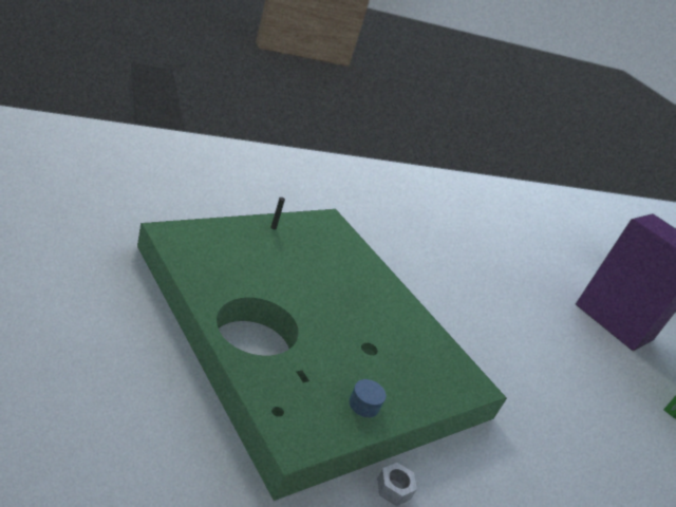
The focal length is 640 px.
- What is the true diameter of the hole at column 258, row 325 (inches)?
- 1.8 inches
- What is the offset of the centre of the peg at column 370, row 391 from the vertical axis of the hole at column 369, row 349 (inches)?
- 1.7 inches
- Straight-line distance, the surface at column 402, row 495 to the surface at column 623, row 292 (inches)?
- 10.3 inches
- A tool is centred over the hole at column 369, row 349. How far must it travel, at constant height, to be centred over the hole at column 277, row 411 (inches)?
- 3.0 inches
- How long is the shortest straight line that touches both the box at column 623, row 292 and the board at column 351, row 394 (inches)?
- 6.2 inches
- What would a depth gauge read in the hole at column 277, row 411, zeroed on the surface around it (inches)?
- 0.2 inches
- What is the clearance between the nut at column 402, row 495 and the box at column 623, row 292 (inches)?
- 9.6 inches
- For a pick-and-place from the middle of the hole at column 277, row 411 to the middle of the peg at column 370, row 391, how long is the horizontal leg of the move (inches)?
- 1.8 inches
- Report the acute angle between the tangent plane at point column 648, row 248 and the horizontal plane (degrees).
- 90°
